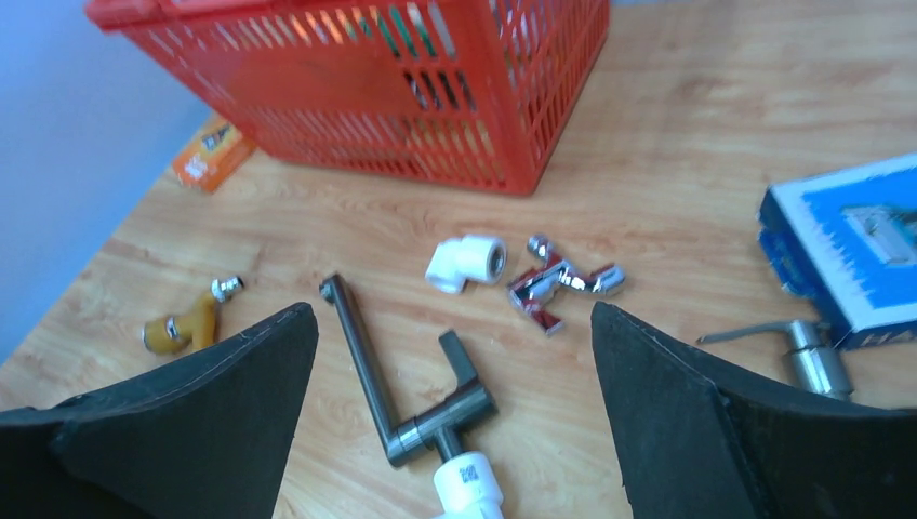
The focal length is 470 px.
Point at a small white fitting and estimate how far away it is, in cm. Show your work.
Location: (469, 258)
Opposite edges: (426, 273), (505, 252)
Span in pixels = sqrt((505 - 426)**2 + (273 - 252)**2) = 82 px
True span ~ 6.9 cm
Distance = focal length * true span / span in pixels = 470 * 6.9 / 82 = 39.5 cm
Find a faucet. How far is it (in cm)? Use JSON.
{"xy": [533, 287], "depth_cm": 35.6}
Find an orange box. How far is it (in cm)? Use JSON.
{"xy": [217, 150], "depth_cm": 65.4}
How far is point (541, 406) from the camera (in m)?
0.328
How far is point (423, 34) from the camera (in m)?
0.311
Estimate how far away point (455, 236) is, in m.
0.443
